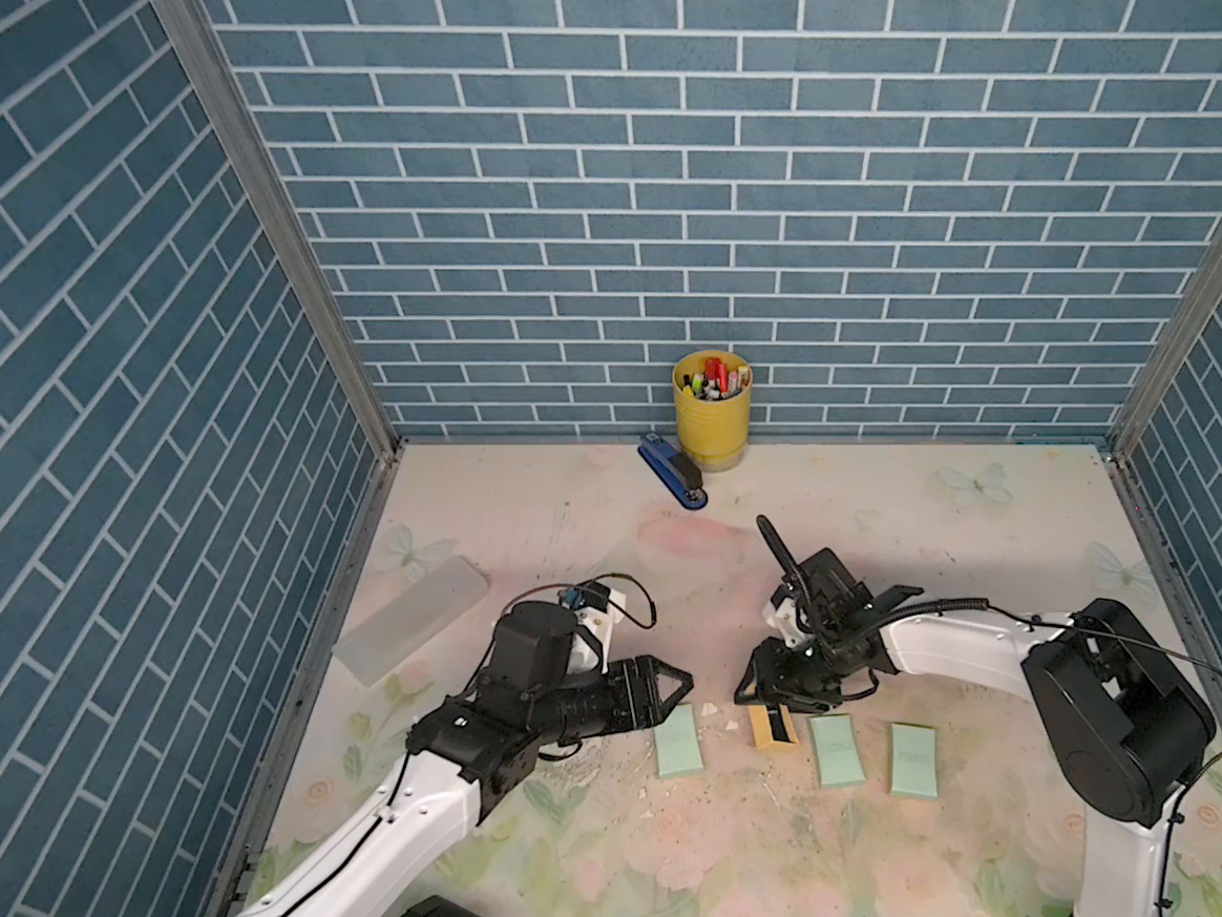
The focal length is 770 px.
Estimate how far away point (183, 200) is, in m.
0.812
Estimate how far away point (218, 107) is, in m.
0.846
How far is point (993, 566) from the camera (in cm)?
110.3
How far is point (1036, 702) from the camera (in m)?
0.535
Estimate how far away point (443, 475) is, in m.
1.219
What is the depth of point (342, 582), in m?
1.123
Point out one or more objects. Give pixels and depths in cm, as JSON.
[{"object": "right green box lid", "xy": [913, 748], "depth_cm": 89.1}, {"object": "blue stapler", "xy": [680, 475], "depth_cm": 113.4}, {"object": "yellow pen cup", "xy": [713, 388], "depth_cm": 114.6}]
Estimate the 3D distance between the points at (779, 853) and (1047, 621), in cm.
43.1
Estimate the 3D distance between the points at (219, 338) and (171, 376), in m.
0.098
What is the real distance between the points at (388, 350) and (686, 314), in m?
0.440
